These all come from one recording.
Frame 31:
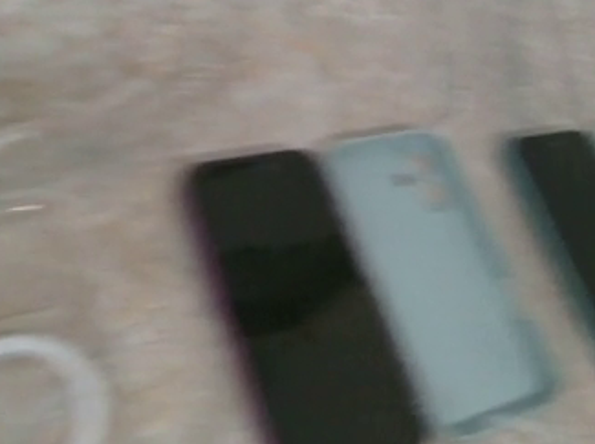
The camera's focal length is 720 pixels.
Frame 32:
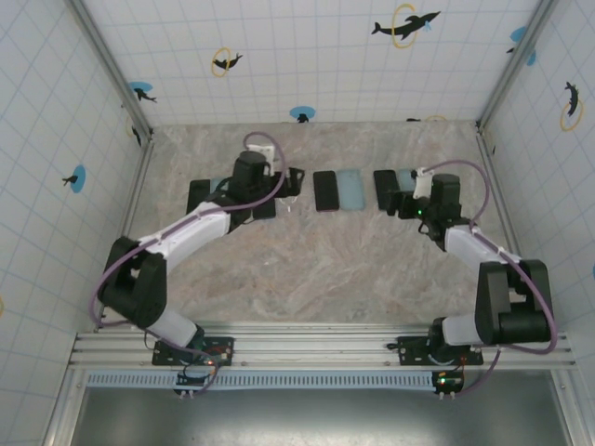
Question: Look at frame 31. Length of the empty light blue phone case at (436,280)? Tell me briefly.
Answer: The estimated length of the empty light blue phone case at (436,280) is 0.148 meters.

